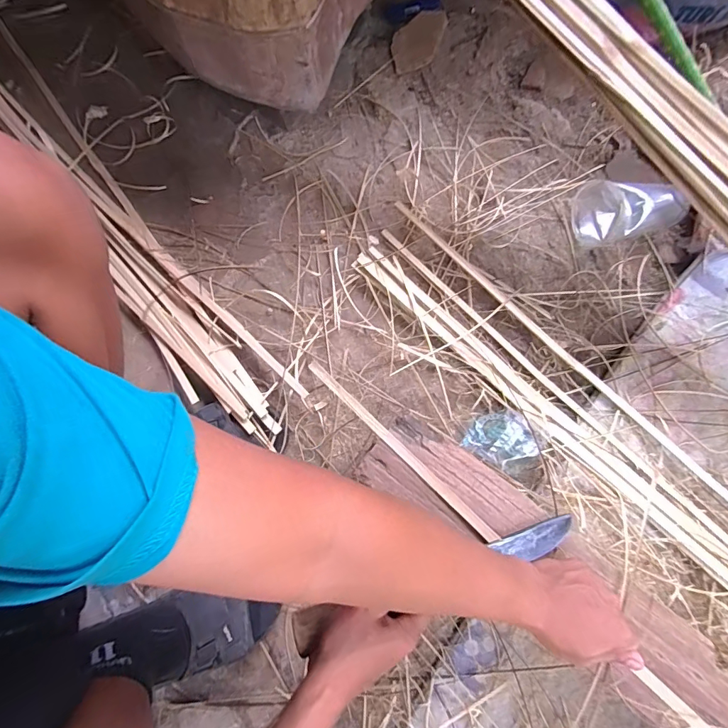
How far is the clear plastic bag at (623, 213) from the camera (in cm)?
63.6
